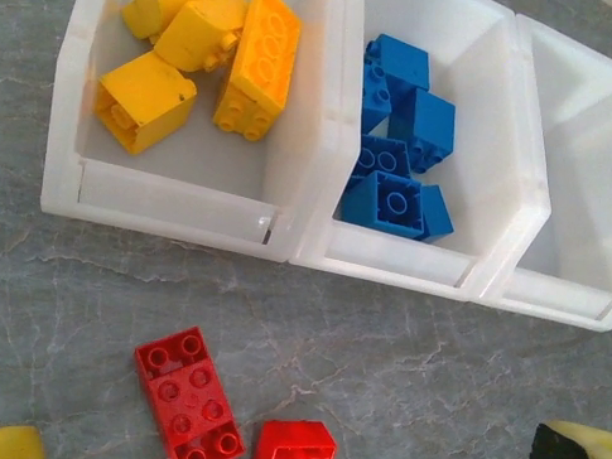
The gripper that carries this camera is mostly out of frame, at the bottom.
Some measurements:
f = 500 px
Query: Left/right offset of the blue lego at (403, 62) with respect to the end effector?
Result: 77mm to the right.
Query: what's the side-to-side gap from the fingers to the small blue plastic brick at (382, 202)
Result: 54mm to the right.
Query: What vertical jog, in the end effector's frame, puts the fingertips in line with the blue lego at (403, 62)?
Result: 51mm up.
